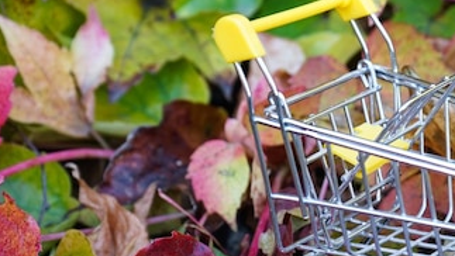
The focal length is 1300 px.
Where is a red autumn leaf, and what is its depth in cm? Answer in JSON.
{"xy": [161, 151], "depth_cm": 47.3}
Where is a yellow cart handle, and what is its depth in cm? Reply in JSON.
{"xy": [247, 30], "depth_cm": 36.6}
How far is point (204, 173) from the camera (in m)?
0.44
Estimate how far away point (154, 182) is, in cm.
46.4
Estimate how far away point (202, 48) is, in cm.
52.2
